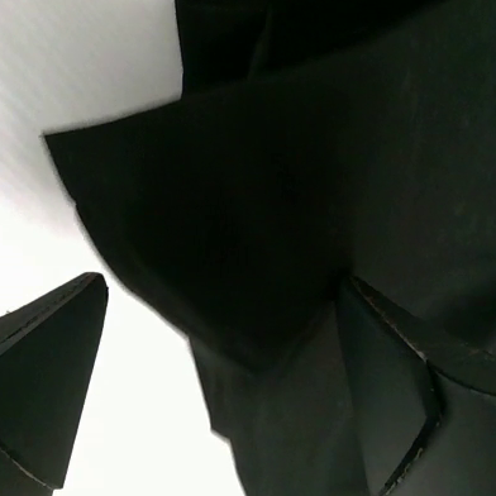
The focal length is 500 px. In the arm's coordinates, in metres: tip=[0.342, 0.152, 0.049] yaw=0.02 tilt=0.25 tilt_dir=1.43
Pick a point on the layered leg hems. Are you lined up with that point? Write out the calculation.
Layered leg hems: pixel (171, 213)
Where the gripper would land: (217, 249)
Gap right in the picture ≈ -0.015 m
Gap up in the picture ≈ 0.012 m
Picture right, in the arm's axes = (cos(yaw), sin(yaw)) = (cos(0.02), sin(0.02)) = (1.000, 0.020)
Picture up, in the arm's axes = (-sin(yaw), cos(yaw)) = (-0.020, 1.000)
Move = gap right × picture right + gap up × picture up = -0.015 × (1.000, 0.020) + 0.012 × (-0.020, 1.000) = (-0.015, 0.012) m
Target = tip + move = (0.342, 0.152) + (-0.015, 0.012) = (0.327, 0.164) m
Distance to move = √((-0.015)² + 0.012²) = 0.019 m
Lined up (within 0.02 m)? 0.019 < 0.02, so yes
